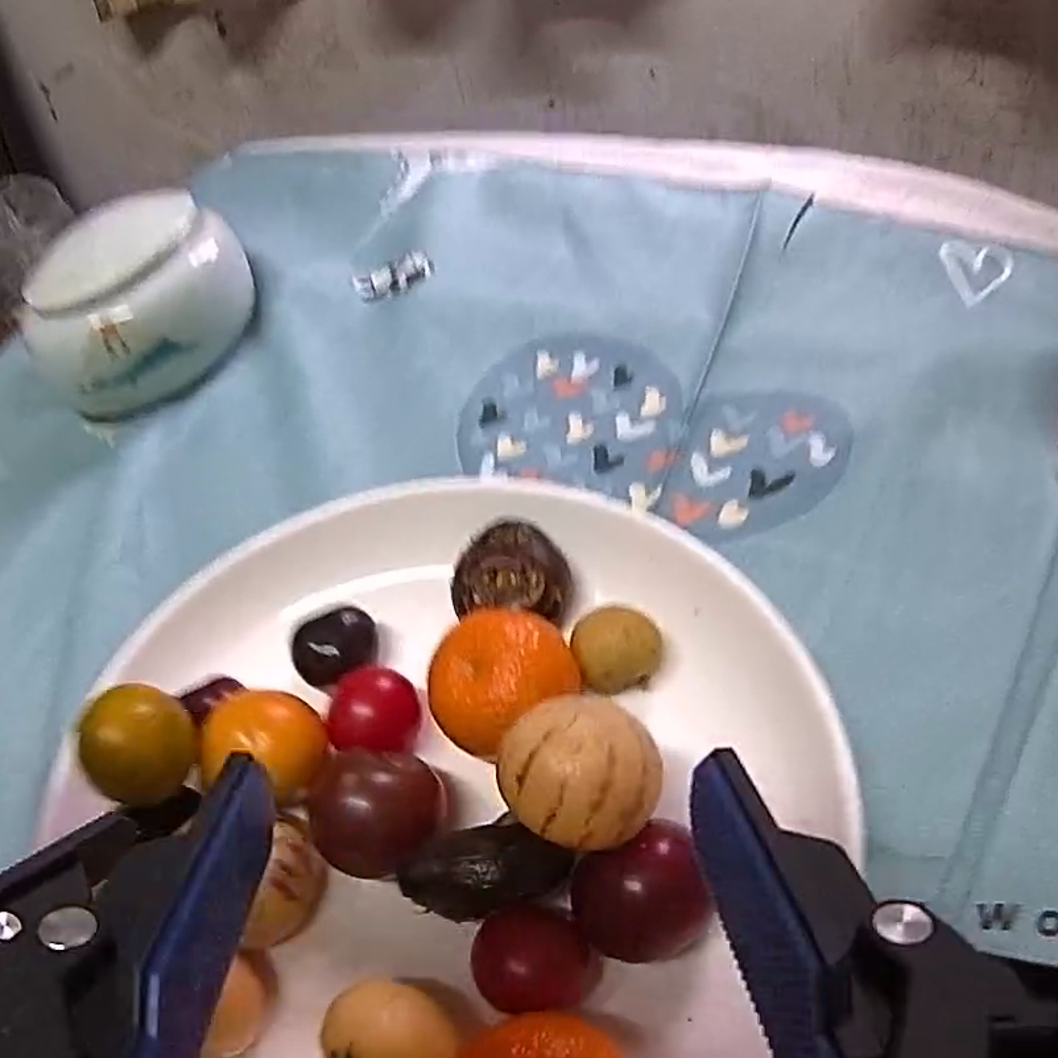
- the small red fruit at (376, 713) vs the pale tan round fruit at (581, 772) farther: The small red fruit.
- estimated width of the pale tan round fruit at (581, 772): 4.0 cm.
